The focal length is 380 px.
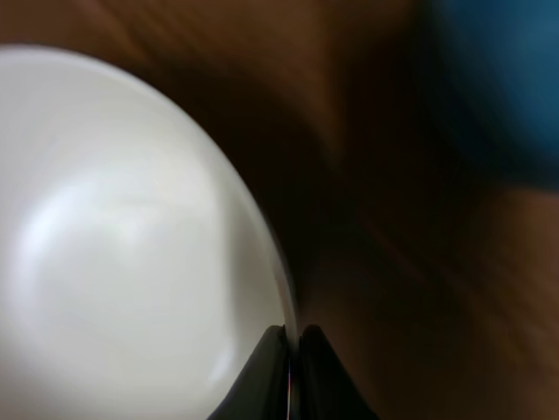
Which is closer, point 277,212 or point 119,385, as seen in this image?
point 119,385

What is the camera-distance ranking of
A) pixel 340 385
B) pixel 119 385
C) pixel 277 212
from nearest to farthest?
pixel 340 385, pixel 119 385, pixel 277 212

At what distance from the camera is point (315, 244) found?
0.628 feet

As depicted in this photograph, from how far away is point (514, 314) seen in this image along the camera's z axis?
0.197 m

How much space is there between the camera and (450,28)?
208 millimetres

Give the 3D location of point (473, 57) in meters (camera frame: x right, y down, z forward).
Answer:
(0.108, -0.085, 0.208)

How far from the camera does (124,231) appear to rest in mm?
164

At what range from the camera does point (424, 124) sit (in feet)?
0.663

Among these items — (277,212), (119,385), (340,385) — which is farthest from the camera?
(277,212)

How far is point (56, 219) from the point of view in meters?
0.163

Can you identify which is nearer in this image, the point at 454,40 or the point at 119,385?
the point at 119,385

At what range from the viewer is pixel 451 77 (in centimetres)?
20.6

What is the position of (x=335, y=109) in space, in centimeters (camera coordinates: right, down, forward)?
(3.0, -5.3, 19.9)

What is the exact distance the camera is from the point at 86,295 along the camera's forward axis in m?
0.160

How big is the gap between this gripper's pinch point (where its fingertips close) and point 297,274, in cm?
9.4

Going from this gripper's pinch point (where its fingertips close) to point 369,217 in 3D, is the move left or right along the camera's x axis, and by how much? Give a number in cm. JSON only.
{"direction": "right", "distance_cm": 4.6}

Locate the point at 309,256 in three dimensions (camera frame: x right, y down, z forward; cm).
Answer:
(1.5, 2.3, 19.1)

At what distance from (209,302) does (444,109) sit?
158mm

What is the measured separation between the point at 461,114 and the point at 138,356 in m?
0.199

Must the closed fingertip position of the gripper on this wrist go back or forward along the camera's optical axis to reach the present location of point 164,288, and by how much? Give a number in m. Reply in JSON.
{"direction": "forward", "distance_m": 0.066}

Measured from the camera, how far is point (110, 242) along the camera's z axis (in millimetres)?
164

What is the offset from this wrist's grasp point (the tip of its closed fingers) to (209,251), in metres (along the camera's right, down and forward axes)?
(-0.031, -0.016, 0.067)

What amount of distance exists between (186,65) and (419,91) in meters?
0.124

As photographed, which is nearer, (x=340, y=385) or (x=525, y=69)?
(x=340, y=385)

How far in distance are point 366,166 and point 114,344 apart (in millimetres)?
144

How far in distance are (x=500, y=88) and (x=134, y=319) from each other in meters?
0.222

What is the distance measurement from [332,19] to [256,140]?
0.260 ft
